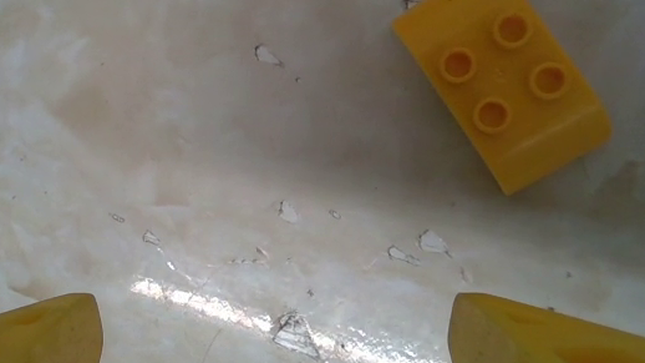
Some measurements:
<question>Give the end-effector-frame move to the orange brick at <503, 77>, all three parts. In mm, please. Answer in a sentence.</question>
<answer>The three-part move needed to put the fingertips on the orange brick at <503, 77> is 61 mm to the right, 29 mm up and 53 mm forward.</answer>
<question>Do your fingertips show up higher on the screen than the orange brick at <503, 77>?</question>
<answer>No.</answer>
